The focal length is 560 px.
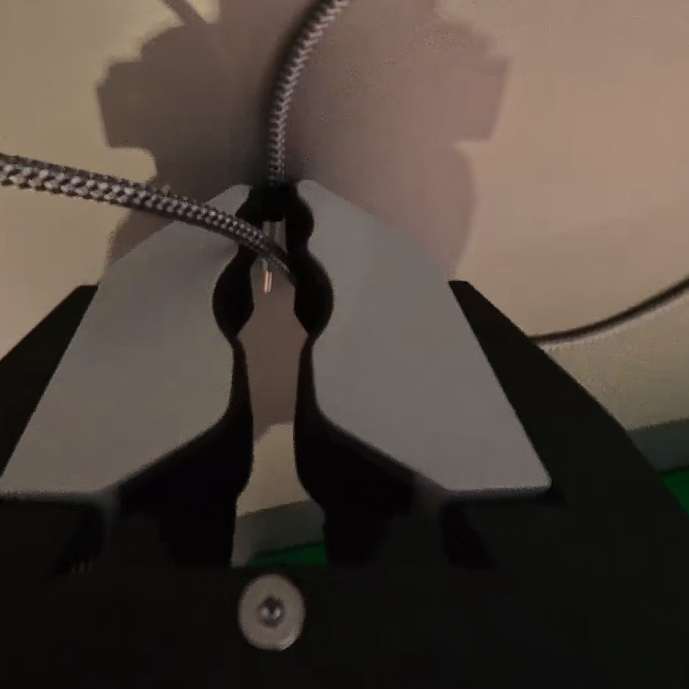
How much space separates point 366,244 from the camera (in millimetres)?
105

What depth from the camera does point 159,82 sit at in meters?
0.116

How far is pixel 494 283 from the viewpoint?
0.169 meters

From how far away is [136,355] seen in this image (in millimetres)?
81

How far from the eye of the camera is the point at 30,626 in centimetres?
5.3

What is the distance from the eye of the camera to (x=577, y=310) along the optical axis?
18.0 centimetres

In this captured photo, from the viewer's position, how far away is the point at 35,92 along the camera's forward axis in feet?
0.371

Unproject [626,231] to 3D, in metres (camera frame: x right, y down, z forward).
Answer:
(0.077, -0.034, 0.161)

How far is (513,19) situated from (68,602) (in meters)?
0.131

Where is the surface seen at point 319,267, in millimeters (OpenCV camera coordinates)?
(-5, -15, 99)

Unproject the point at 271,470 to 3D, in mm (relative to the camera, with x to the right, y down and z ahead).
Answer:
(-28, 41, 218)

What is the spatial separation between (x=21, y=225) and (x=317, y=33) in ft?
0.302

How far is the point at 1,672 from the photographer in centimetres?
5.1

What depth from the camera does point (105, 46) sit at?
0.356 feet
